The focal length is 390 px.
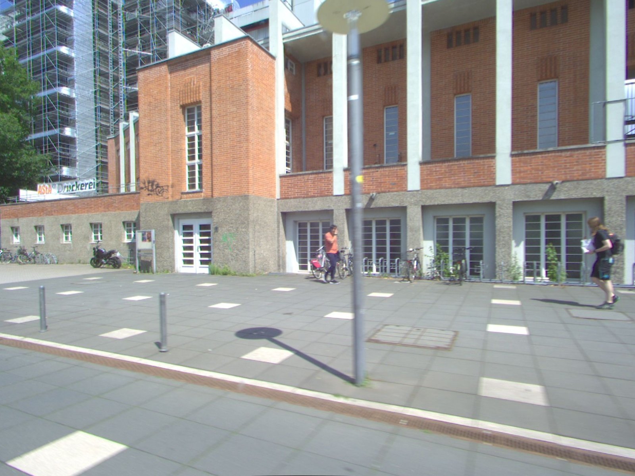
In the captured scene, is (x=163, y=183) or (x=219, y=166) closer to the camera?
(x=219, y=166)

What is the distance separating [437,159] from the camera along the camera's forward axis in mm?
16661

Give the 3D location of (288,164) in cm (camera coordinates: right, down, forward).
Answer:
(-145, -345, 1919)

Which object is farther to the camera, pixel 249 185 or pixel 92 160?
pixel 92 160

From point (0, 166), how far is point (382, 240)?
32.8m

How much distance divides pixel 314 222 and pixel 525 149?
28.5ft

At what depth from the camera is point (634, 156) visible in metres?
11.9

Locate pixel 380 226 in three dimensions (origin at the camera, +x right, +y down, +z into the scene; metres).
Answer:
(2.51, -0.43, 15.98)

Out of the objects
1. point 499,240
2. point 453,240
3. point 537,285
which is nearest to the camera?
point 537,285

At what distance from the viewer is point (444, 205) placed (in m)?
14.1

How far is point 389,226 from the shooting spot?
51.8 ft

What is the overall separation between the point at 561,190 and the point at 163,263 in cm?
1537

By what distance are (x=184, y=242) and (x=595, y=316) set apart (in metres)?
14.7

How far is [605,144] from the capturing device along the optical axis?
1219 centimetres

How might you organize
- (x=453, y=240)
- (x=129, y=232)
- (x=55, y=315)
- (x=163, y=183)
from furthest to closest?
(x=129, y=232), (x=163, y=183), (x=453, y=240), (x=55, y=315)

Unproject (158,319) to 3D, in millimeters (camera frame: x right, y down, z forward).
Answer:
(-3206, 1566, 7655)

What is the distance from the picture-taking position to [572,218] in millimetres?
13312

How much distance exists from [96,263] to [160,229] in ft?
19.6

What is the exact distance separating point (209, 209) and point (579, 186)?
1303 cm

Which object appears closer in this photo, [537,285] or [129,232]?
[537,285]

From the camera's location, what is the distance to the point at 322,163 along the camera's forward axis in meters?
18.9

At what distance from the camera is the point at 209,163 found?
1615 cm

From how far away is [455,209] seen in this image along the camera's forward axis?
14.4 metres
